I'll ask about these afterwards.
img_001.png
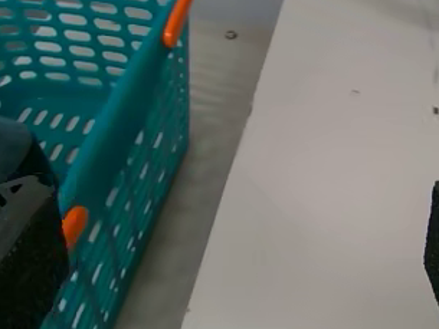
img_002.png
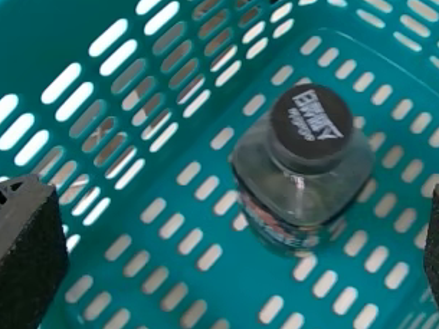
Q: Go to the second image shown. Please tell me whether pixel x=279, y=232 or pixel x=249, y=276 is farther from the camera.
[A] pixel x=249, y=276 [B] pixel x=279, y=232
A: [A]
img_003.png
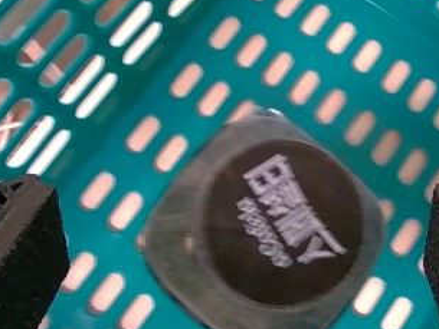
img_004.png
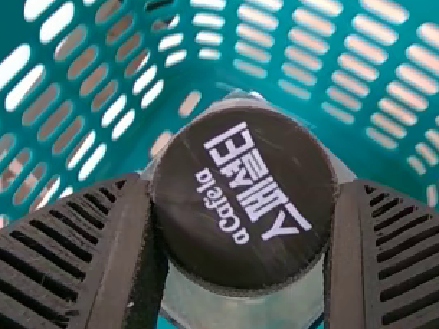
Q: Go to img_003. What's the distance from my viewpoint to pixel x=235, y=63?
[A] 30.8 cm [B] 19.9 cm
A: [A]
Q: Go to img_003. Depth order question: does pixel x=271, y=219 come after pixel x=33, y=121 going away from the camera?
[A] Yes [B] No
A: [B]
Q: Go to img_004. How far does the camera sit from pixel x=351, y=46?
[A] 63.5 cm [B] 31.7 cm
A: [B]
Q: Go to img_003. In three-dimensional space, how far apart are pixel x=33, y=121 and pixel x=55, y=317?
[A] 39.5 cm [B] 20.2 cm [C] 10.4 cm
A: [C]
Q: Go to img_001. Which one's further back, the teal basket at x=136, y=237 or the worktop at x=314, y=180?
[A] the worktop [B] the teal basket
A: [B]
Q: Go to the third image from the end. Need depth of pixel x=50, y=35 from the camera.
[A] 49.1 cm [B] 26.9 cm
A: [B]
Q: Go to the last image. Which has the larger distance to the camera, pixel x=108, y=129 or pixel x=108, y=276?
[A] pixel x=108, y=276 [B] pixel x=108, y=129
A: [B]
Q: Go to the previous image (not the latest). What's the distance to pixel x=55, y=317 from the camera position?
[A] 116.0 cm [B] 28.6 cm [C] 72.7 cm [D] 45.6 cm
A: [B]
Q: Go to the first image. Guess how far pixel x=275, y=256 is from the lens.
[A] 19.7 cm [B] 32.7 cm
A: [B]
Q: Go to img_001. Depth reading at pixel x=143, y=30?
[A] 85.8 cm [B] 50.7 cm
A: [B]
